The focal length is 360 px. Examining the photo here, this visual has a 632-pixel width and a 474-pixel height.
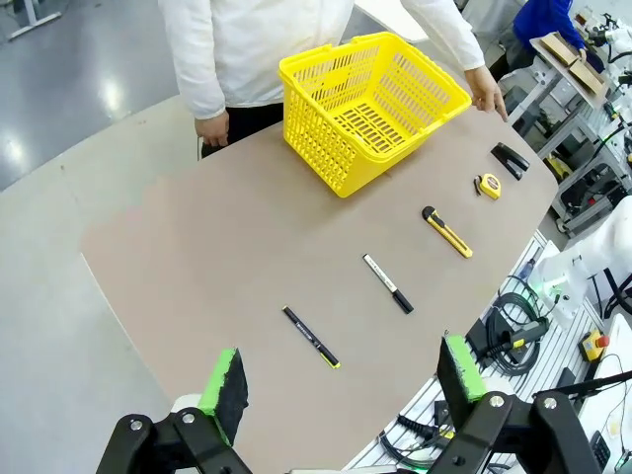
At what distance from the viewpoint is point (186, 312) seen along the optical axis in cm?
54.7

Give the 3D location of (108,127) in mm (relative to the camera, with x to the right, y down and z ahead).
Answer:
(-1164, -690, 1619)

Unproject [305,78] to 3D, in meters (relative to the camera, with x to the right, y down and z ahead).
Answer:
(-0.031, -0.339, 0.630)

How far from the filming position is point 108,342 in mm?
1255

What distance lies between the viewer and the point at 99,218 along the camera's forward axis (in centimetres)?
143.0

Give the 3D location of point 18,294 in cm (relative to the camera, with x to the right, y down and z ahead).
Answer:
(-136.6, 18.1, 118.2)

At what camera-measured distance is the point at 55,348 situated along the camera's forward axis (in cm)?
116.9

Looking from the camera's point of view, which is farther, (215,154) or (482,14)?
(482,14)

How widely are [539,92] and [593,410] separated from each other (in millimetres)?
1892

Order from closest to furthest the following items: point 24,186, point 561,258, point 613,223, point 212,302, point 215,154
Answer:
point 212,302 → point 215,154 → point 613,223 → point 561,258 → point 24,186

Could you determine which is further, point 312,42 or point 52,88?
point 52,88

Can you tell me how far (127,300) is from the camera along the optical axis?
0.526m

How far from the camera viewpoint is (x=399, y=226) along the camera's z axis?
72.3 centimetres

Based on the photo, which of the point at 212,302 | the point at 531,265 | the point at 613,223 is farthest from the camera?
the point at 531,265

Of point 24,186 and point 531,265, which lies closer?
point 531,265

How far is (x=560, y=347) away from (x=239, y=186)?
1.019 metres

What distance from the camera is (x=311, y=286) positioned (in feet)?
2.041

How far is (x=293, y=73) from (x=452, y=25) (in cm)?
38.8

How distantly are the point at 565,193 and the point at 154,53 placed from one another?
2.960 meters

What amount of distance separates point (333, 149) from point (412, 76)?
13.02 inches

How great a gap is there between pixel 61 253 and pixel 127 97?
99.9 cm

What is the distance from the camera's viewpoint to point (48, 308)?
121.5 centimetres

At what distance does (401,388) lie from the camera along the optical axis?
0.591m
